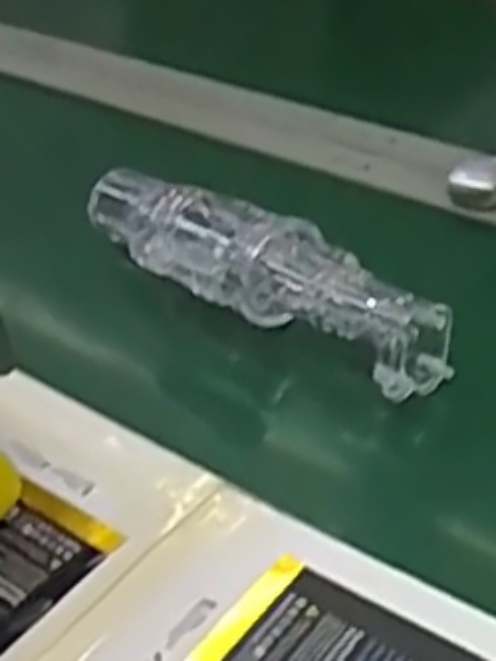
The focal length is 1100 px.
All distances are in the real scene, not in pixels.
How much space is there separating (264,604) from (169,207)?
0.979ft

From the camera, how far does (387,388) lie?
0.63 m

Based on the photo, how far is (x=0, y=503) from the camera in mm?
614

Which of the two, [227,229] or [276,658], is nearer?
[276,658]

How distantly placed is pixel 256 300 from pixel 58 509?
189 millimetres

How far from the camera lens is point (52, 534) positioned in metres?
0.60

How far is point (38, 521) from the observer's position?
0.61 metres

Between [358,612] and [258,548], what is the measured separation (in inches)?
2.49

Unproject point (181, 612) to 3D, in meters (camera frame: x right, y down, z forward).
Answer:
(-0.031, 0.133, 0.542)

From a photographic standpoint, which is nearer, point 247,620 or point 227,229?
point 247,620

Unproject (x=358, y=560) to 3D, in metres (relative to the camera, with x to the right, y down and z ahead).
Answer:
(0.055, 0.114, 0.559)

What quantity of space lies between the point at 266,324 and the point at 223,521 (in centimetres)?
17.6

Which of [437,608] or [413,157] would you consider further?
[413,157]

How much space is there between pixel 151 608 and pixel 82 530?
0.08m

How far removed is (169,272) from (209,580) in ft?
0.72

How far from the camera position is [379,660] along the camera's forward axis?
0.51 metres

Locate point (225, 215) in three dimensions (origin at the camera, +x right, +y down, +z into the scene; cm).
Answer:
(-1.5, -7.5, 71.7)

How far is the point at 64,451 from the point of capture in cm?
71.6

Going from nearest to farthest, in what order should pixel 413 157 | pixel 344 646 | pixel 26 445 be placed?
1. pixel 344 646
2. pixel 26 445
3. pixel 413 157

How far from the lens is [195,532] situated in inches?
22.92

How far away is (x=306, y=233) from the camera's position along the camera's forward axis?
0.72m

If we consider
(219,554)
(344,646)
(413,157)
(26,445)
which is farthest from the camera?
(413,157)

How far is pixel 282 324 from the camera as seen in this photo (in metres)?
0.73
